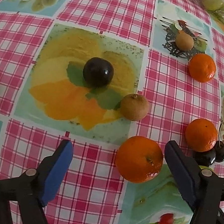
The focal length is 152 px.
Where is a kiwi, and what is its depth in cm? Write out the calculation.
Location: (134, 106)
Edges: (120, 104), (148, 110)
Size in the image = sqrt((148 - 120)^2 + (110 - 104)^2) = 29 px
Physical size ≈ 2.6 cm
Distance from the camera = focal length * physical size / size in the image = 152 * 2.6 / 29 = 13.6 cm
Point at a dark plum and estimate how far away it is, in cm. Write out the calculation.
Location: (97, 72)
Edges: (82, 73), (114, 73)
Size in the image = 114 - 82 = 32 px
Physical size ≈ 2.8 cm
Distance from the camera = focal length * physical size / size in the image = 152 * 2.8 / 32 = 13.3 cm
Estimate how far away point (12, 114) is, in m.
0.120
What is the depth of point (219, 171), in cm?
15.8
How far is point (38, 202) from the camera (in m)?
0.046
